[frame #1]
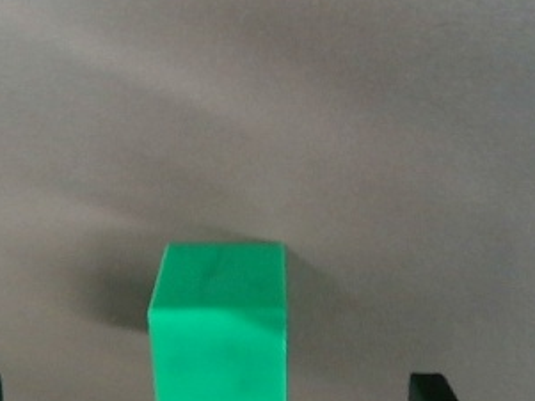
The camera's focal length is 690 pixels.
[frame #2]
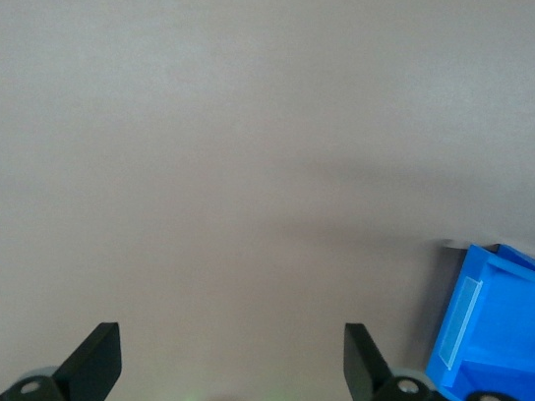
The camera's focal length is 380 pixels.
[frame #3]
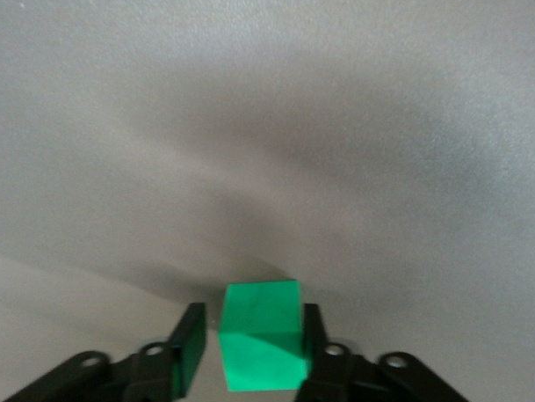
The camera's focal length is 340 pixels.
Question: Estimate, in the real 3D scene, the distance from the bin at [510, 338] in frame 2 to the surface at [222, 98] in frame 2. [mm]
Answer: roughly 623 mm

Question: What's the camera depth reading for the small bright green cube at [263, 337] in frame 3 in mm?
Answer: roughly 126 mm

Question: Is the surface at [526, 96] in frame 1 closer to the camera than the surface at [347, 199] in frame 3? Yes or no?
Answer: no

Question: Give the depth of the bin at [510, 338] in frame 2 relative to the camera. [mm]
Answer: roughly 654 mm

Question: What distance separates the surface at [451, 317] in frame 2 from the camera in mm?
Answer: roughly 619 mm

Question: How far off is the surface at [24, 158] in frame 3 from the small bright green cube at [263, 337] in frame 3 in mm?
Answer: roughly 121 mm

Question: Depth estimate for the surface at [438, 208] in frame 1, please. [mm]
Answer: roughly 180 mm

